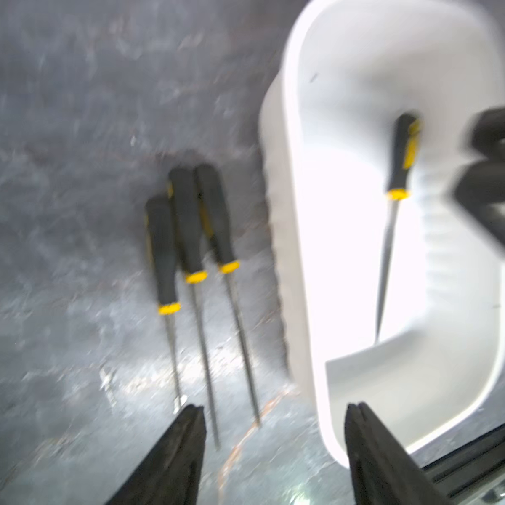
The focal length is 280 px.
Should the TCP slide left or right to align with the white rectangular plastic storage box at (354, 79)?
right
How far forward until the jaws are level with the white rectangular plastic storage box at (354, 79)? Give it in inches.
6.8
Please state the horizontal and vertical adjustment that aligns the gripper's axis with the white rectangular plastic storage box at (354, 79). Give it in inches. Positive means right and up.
2.3, 4.0
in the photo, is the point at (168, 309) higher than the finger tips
yes
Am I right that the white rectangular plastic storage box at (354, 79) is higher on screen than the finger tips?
yes
